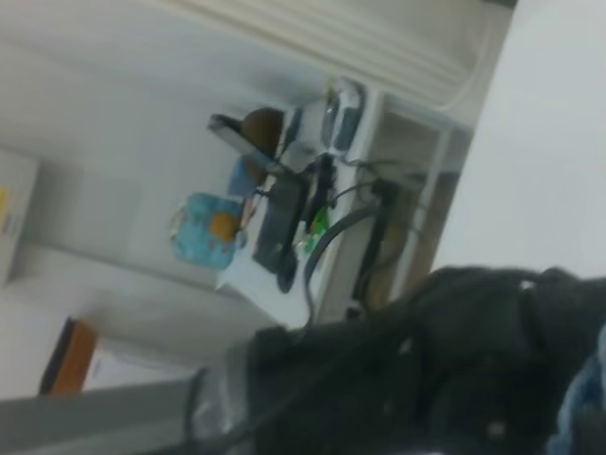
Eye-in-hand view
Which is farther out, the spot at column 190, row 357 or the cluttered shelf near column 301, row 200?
the spot at column 190, row 357
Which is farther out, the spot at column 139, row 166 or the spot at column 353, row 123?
the spot at column 139, row 166
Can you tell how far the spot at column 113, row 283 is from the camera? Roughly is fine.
315 cm
